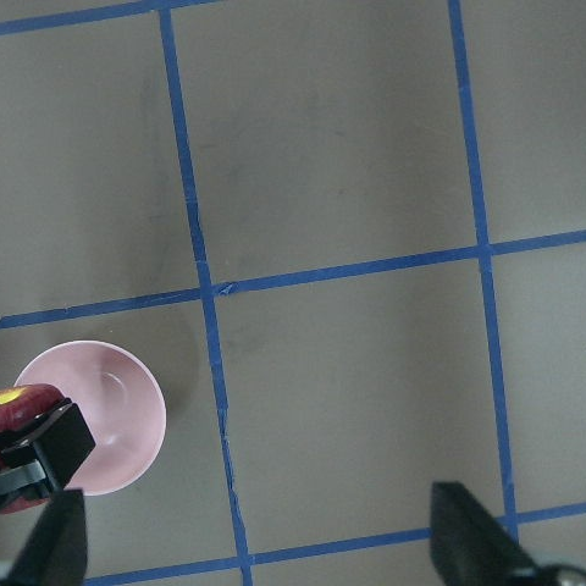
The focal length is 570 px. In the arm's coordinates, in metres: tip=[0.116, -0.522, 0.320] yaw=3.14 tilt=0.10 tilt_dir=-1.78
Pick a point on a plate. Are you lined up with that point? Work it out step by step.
Plate: at (116, 393)
Where the gripper would land: (223, 359)
Gap right in the picture ≈ -0.091 m
Gap up in the picture ≈ -0.026 m
Picture right, in the arm's axes = (cos(yaw), sin(yaw)) = (cos(3.14), sin(3.14)) = (-1.000, 0.002)
Picture up, in the arm's axes = (-sin(yaw), cos(yaw)) = (-0.002, -1.000)
Move = gap right × picture right + gap up × picture up = -0.091 × (-1.000, 0.002) + (-0.026) × (-0.002, -1.000) = (0.091, 0.026) m
New position = tip + move = (0.116, -0.522) + (0.091, 0.026) = (0.207, -0.496) m
Distance to move = √(0.091² + 0.026²) = 0.095 m
Lined up (within 0.02 m)? 0.095 ≥ 0.02, so no
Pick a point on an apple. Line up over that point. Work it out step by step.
Apple: at (3, 409)
Where the gripper would land: (223, 359)
Gap right in the picture ≈ -0.131 m
Gap up in the picture ≈ -0.006 m
Picture right, in the arm's axes = (cos(yaw), sin(yaw)) = (cos(3.14), sin(3.14)) = (-1.000, 0.002)
Picture up, in the arm's axes = (-sin(yaw), cos(yaw)) = (-0.002, -1.000)
Move = gap right × picture right + gap up × picture up = -0.131 × (-1.000, 0.002) + (-0.006) × (-0.002, -1.000) = (0.131, 0.006) m
New position = tip + move = (0.116, -0.522) + (0.131, 0.006) = (0.247, -0.516) m
Distance to move = √(0.131² + 0.006²) = 0.131 m
Lined up to begin with (within 0.02 m)? 0.131 ≥ 0.02, so no
